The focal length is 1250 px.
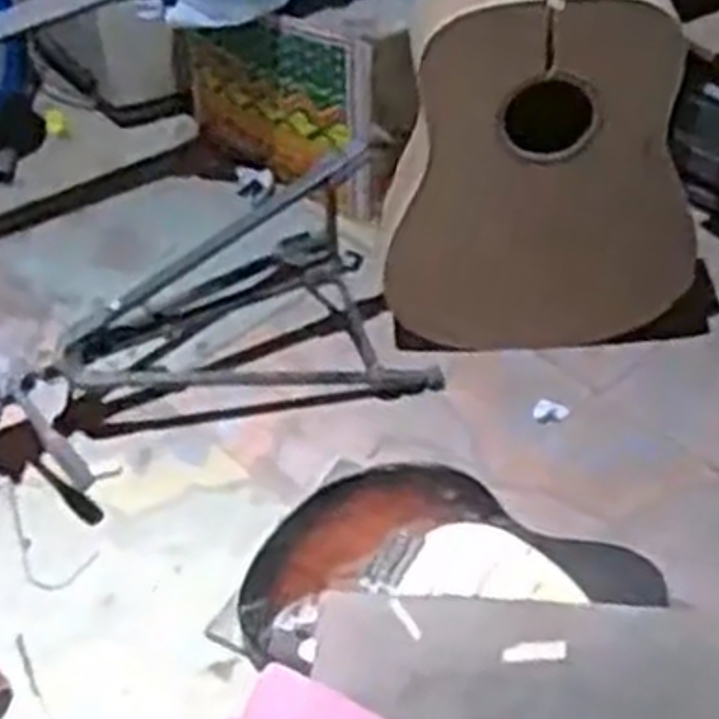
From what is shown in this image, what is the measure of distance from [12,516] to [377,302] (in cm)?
52.2

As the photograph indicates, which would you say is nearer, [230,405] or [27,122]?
[230,405]

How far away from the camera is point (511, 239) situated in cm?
149.2

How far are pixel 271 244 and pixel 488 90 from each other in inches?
17.27

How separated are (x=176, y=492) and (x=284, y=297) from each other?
368mm

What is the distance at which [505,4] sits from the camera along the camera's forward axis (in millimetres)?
1301

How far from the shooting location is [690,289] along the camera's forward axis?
159.3 cm

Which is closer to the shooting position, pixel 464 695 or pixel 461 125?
pixel 464 695

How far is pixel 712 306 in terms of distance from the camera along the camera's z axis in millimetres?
1642

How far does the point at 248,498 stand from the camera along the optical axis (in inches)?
57.59

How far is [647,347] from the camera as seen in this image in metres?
1.59

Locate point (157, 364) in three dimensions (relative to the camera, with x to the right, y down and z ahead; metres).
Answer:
(-0.255, 0.006, 1.597)

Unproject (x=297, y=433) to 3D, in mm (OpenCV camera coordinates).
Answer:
(-75, 89, 1519)

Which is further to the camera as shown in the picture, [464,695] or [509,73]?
[509,73]

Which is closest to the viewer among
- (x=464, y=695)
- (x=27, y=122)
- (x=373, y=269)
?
(x=464, y=695)

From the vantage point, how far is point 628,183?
4.706 ft

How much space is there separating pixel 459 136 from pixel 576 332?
1.059 feet

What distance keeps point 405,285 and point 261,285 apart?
245 mm

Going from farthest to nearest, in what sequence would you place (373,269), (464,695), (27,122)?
(27,122) > (373,269) > (464,695)

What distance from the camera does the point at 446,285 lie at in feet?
5.05

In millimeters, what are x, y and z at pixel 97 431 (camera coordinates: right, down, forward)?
(-316, 87, 1535)

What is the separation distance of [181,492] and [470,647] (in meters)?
0.68

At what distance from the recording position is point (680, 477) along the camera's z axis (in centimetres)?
148.6
